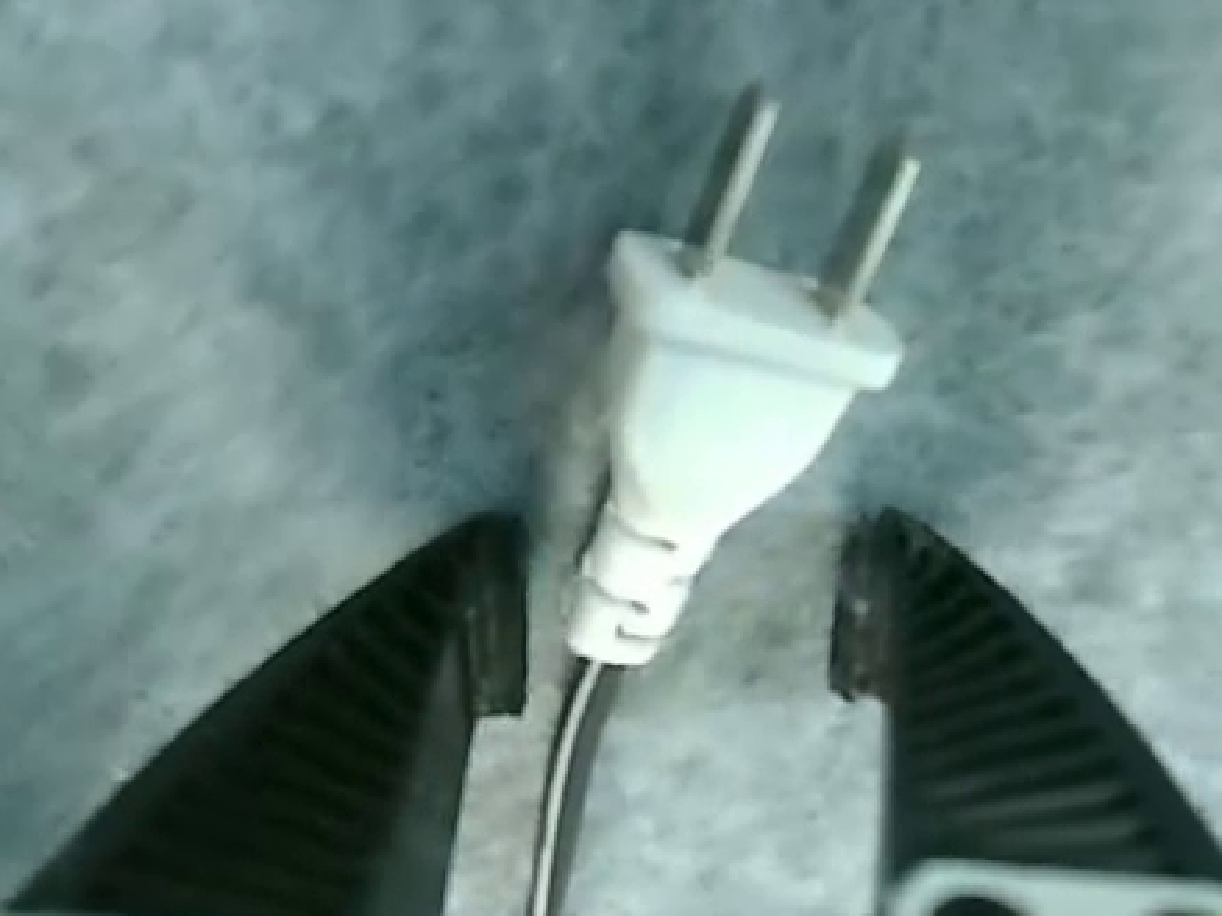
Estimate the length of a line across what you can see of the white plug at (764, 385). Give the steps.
Real size ≈ 2.0 cm
Edge pixels: (609, 368), (853, 396)
Size in pixels = √((853 − 609)² + (396 − 368)²) = 246 px
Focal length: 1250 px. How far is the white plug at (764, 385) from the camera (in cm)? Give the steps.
Distance from the camera = focal length × real size ÷ size in pixels = 1250 × 2.0 ÷ 246 = 10.2 cm
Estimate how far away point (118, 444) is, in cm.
11.0
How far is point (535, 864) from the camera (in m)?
0.131
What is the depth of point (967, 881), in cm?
7.7
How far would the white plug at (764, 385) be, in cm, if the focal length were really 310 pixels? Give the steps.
Distance from the camera = focal length × real size ÷ size in pixels = 310 × 2.0 ÷ 246 = 2.5 cm
